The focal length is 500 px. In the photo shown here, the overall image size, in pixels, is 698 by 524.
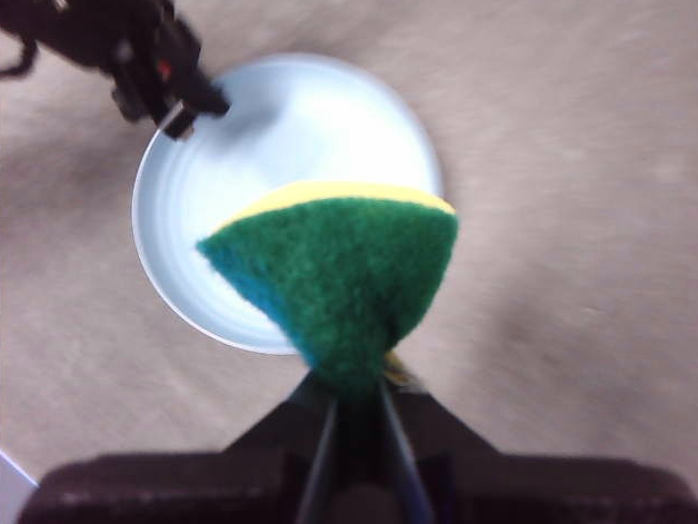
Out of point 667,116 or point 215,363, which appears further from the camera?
point 667,116

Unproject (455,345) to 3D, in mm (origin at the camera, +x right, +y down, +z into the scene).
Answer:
(72, 57, 338)

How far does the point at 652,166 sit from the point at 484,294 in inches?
6.91

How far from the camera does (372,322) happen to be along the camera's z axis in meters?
0.100

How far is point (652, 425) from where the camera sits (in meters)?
0.318

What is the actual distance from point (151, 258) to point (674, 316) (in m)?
0.357

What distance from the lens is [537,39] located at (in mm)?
436

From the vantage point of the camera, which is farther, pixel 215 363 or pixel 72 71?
pixel 72 71

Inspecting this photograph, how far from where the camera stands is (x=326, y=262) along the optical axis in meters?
0.095

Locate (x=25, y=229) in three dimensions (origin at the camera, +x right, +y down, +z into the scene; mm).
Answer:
(-238, -24, 375)

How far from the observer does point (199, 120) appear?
37.5 cm

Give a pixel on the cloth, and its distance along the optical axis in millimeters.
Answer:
[339, 278], 96 millimeters

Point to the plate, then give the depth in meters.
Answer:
(306,118), 0.398 meters

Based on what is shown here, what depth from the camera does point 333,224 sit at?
96 millimetres

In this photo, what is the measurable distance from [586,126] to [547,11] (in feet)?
0.407

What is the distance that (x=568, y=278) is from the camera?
1.163 ft

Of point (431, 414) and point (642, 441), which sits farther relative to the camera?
point (642, 441)

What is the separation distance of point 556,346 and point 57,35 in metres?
0.350

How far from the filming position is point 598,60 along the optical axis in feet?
1.401
